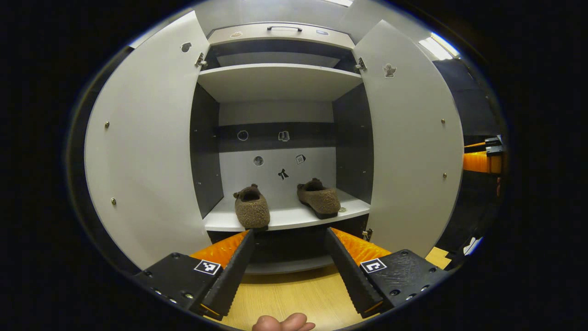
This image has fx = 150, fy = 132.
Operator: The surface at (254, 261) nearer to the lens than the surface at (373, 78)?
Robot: no
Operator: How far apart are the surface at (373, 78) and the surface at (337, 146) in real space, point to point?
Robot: approximately 34.7 centimeters
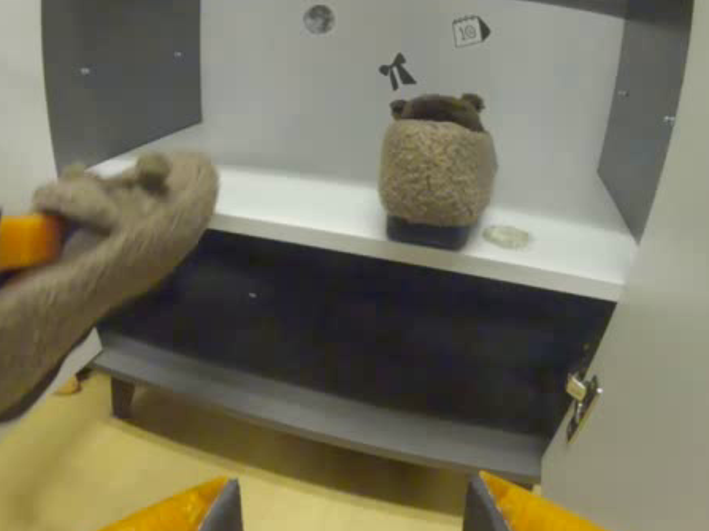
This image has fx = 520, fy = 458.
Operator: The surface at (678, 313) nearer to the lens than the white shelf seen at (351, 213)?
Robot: yes
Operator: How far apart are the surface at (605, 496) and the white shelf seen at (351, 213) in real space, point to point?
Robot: approximately 26.5 centimeters
